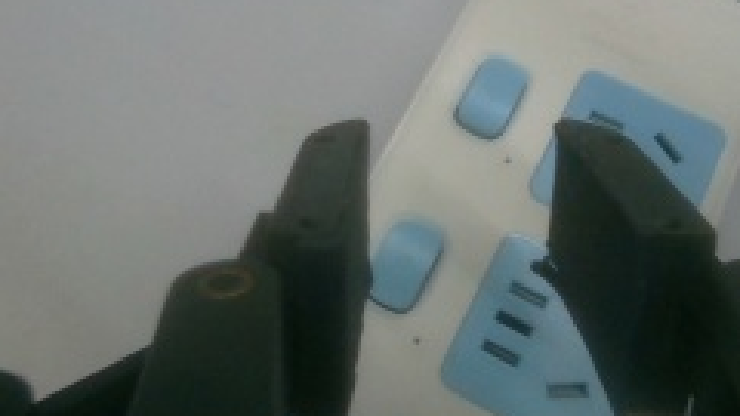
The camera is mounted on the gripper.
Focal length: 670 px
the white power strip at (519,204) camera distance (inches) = 5.6
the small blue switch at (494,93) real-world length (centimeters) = 1.9
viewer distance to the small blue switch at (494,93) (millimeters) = 150
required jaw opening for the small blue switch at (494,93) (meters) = 0.011
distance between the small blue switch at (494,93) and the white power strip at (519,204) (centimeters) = 2.5
